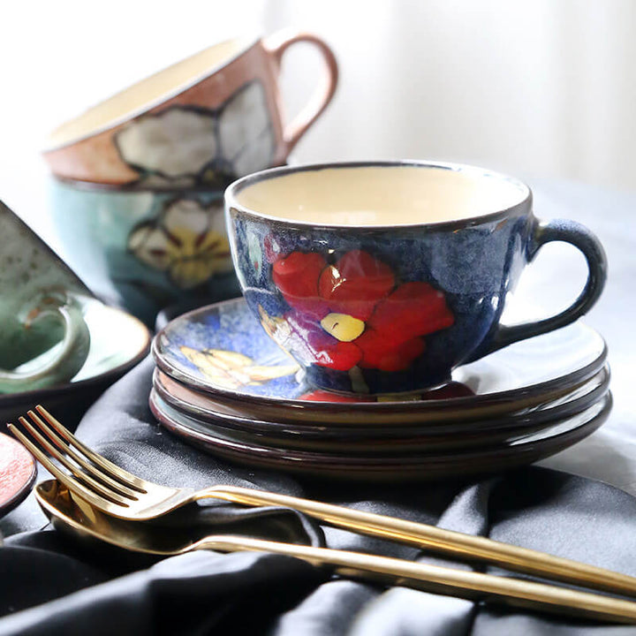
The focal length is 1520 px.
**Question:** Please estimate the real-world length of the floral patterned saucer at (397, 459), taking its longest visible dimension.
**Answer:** approx. 14 cm

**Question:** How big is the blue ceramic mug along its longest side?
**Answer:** approx. 13 cm

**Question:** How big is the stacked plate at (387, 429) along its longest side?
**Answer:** approx. 15 cm

